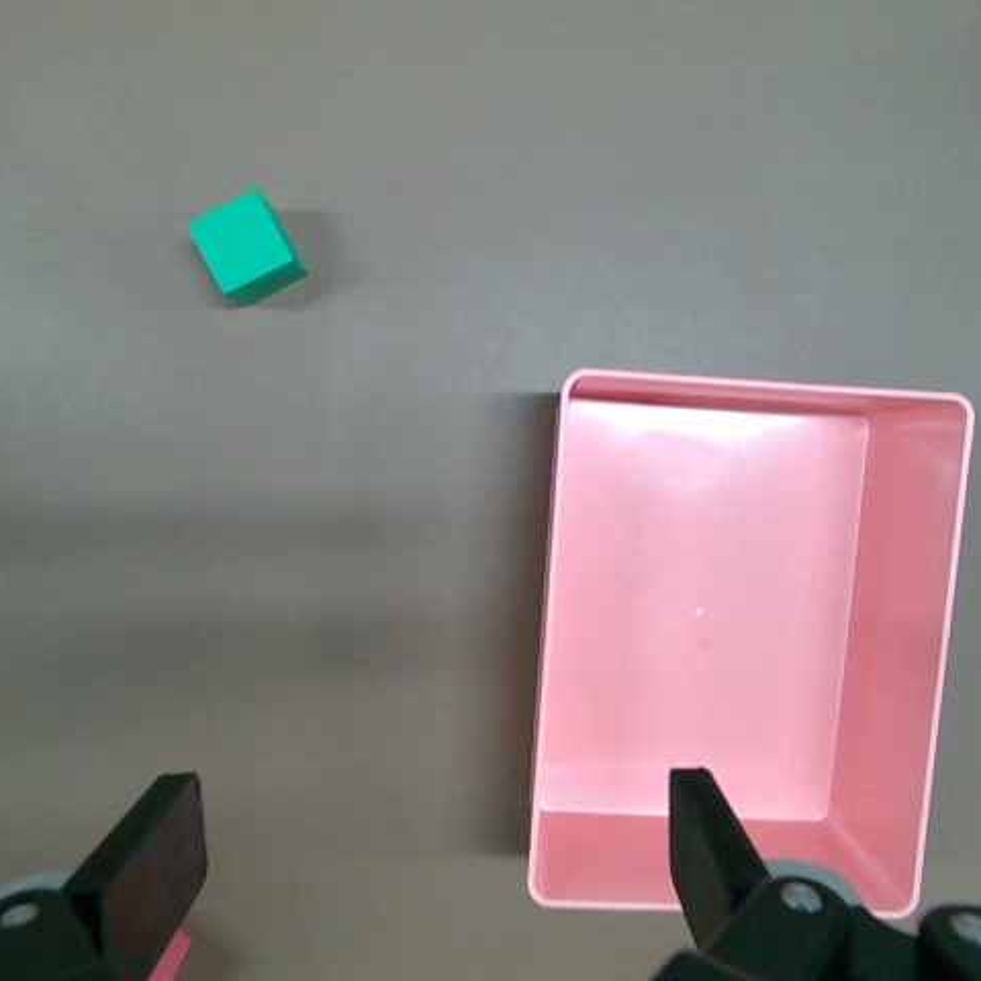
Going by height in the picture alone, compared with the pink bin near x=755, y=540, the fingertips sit lower.
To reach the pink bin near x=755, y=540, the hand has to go right.
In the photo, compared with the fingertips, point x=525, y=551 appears higher.
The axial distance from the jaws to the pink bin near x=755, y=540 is 0.388 metres.
